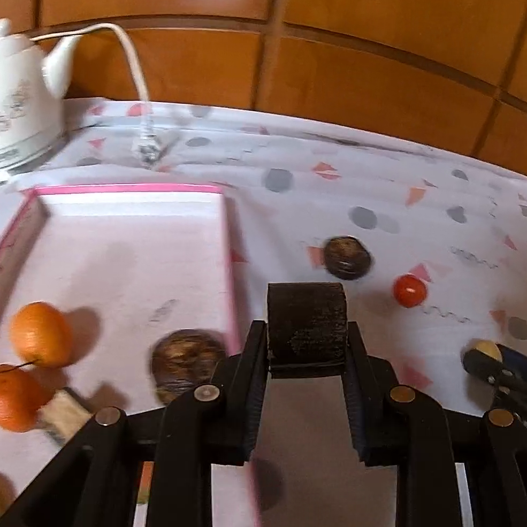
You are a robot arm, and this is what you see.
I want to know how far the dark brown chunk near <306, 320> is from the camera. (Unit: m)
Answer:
0.108 m
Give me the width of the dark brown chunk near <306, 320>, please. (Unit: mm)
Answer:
27 mm
